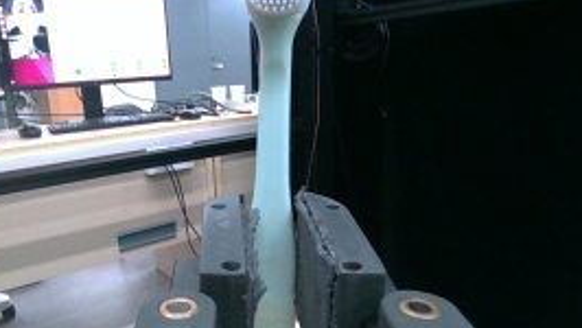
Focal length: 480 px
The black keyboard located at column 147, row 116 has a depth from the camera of 67.3 in.
